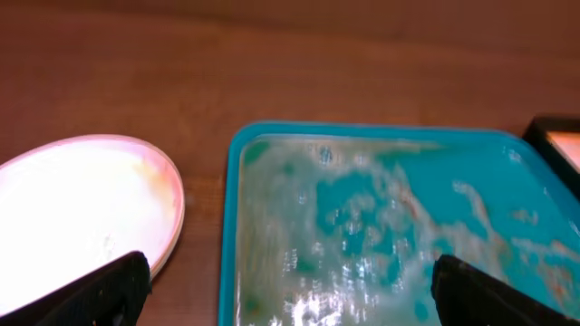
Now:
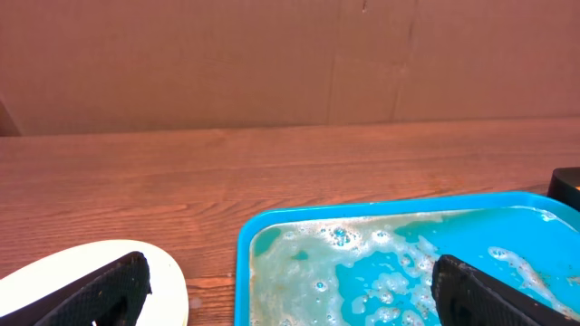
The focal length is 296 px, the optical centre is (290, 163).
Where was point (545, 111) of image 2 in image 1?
[554, 48]
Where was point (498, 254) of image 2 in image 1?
[459, 184]
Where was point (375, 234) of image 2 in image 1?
[356, 157]
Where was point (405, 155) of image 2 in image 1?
[402, 79]
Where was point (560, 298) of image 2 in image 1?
[495, 227]
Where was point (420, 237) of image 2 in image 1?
[396, 164]
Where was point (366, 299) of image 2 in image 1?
[338, 213]
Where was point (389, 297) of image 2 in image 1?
[358, 214]
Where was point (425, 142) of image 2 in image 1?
[425, 67]
